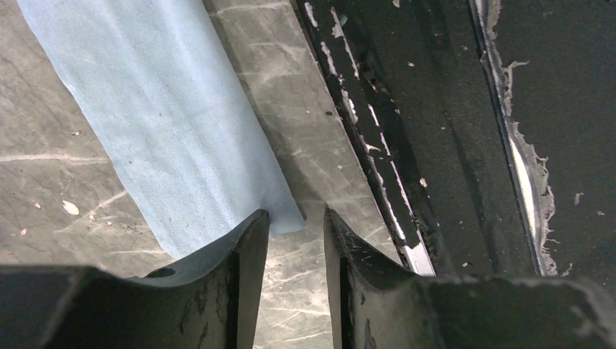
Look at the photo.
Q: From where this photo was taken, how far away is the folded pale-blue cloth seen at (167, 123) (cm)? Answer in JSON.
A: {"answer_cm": 13.6}
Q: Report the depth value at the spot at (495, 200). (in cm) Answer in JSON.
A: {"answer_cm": 15.1}
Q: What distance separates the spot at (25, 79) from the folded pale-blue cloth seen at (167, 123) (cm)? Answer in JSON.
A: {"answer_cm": 5.9}
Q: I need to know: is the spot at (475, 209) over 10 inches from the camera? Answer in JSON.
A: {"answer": false}
